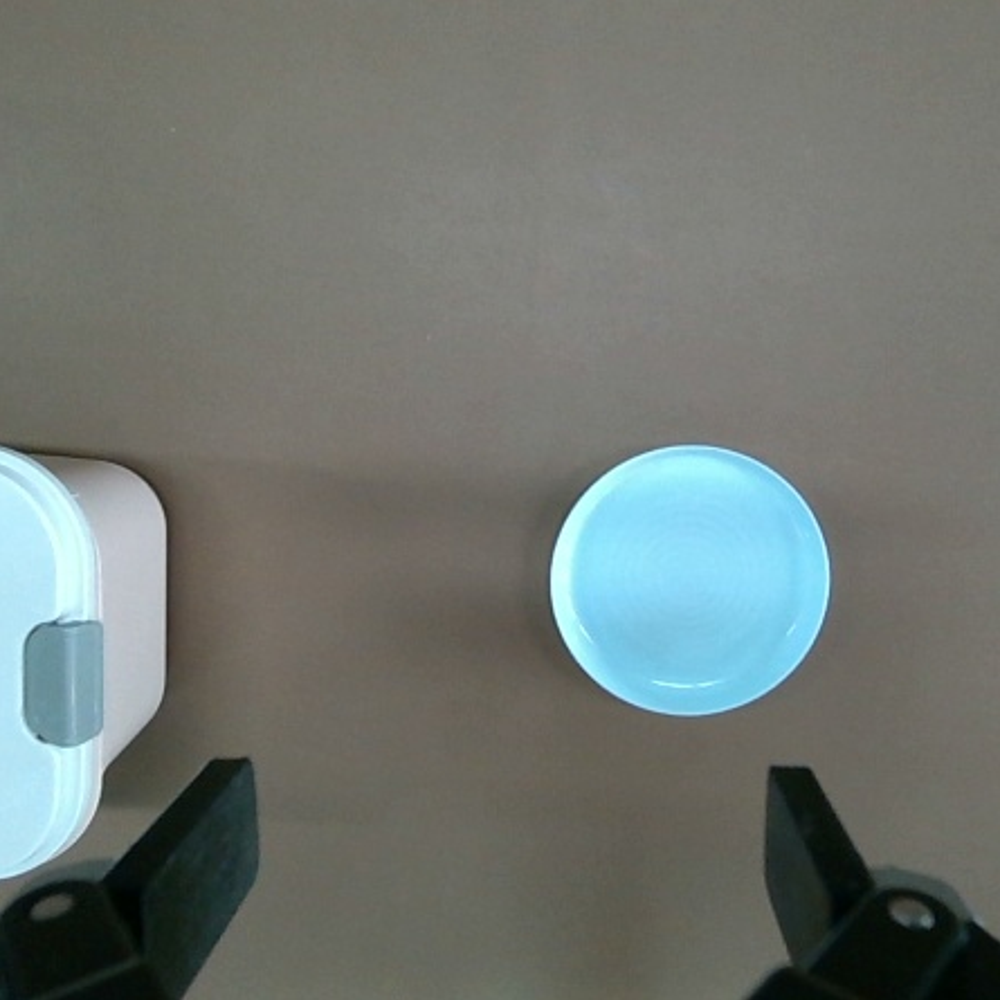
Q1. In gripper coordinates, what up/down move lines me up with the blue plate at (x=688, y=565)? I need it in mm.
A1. Down by 54 millimeters.

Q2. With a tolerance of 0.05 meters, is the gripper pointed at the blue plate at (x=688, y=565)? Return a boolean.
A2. False

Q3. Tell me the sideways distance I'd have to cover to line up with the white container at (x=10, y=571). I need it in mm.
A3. Left by 277 millimeters.

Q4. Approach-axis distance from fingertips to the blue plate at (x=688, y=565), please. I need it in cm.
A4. Around 41.8 centimeters.

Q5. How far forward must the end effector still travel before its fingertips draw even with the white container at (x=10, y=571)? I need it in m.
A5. Around 0.280 meters.

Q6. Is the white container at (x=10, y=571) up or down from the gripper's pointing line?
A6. Down.

